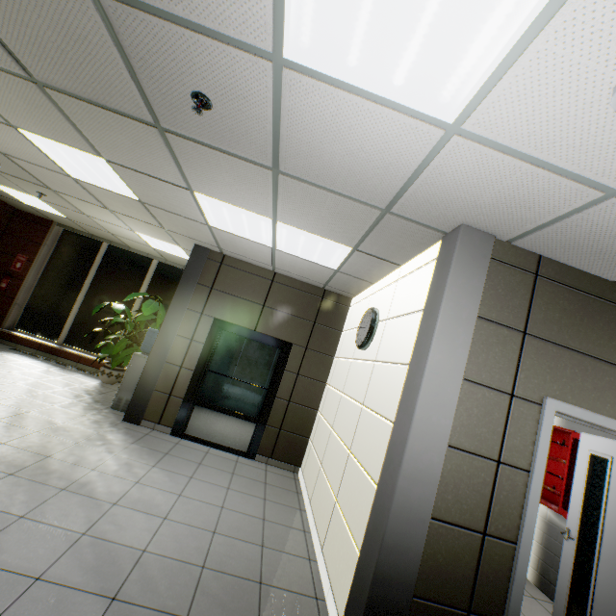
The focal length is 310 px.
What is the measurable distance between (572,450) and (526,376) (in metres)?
2.55

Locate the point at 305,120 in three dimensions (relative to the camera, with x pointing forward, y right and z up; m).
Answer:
(1.95, -0.02, 1.19)

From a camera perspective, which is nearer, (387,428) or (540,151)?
(540,151)

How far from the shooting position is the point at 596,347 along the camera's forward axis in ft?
8.17

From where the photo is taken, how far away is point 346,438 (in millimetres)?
3547

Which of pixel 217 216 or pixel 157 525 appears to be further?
pixel 217 216

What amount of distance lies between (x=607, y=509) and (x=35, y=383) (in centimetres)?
827

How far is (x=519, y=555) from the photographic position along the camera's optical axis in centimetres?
214

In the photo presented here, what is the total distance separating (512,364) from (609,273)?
1125 millimetres

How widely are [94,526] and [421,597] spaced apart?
8.62 feet

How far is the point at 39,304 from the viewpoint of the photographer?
26.1ft

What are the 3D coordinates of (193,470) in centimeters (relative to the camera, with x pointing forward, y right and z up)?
(423, -157, -223)

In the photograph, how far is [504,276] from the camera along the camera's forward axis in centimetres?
248

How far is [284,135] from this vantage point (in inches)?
84.3

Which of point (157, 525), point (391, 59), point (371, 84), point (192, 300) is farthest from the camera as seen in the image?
point (192, 300)

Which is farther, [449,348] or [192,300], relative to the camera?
[192,300]

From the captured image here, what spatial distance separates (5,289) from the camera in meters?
7.61

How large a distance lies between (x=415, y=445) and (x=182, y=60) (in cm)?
287

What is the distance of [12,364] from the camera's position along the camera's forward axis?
6207 mm

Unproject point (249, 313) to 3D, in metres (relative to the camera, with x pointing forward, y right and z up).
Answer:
(5.68, -1.07, -0.10)

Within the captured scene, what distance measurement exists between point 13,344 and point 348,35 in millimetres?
9884

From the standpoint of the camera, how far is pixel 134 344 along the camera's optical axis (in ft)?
23.9

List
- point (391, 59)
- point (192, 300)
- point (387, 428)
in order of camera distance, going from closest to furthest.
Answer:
point (391, 59)
point (387, 428)
point (192, 300)
